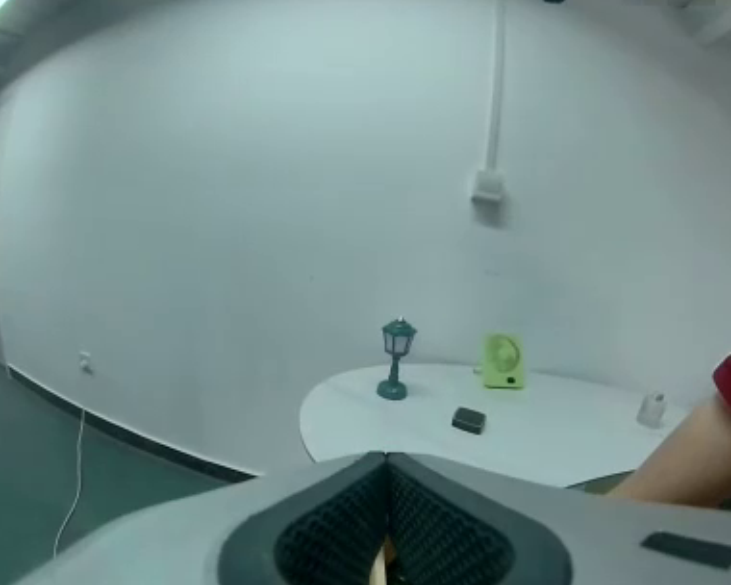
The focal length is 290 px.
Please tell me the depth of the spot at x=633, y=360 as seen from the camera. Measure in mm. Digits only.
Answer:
849
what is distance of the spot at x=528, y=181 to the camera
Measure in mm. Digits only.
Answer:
841
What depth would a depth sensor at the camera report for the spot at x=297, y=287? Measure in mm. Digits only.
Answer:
969
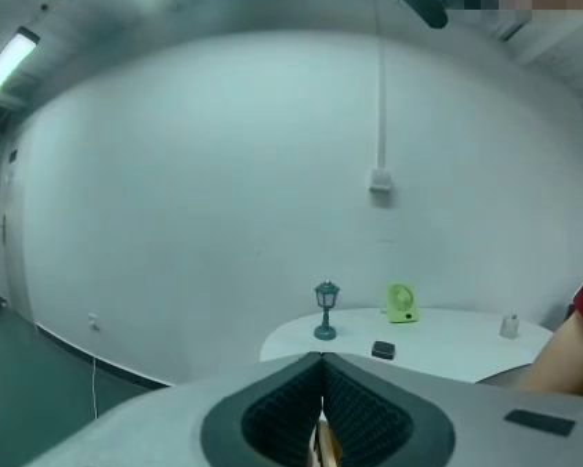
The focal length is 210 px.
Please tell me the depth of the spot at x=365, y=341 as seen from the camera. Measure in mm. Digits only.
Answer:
587
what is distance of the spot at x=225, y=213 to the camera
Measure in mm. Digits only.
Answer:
963
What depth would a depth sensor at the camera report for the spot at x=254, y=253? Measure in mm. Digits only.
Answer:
950
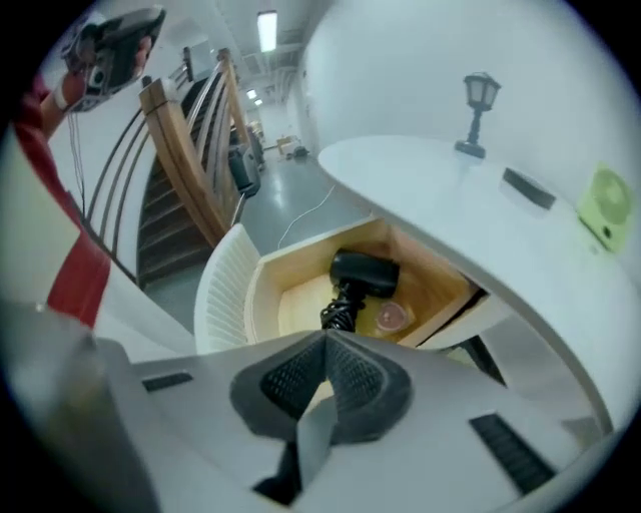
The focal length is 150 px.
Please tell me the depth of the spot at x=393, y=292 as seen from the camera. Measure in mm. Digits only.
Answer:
246
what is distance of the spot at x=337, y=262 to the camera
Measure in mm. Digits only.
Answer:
267
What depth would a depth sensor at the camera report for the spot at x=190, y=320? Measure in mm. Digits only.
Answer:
920
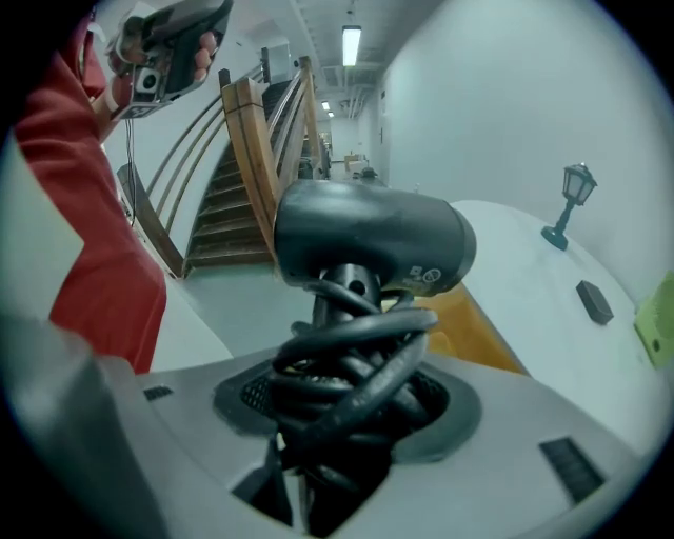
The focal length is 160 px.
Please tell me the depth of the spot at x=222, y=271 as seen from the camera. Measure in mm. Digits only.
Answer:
1464
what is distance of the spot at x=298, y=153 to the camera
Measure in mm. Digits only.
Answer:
1631
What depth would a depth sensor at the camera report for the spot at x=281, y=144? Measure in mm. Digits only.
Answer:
997
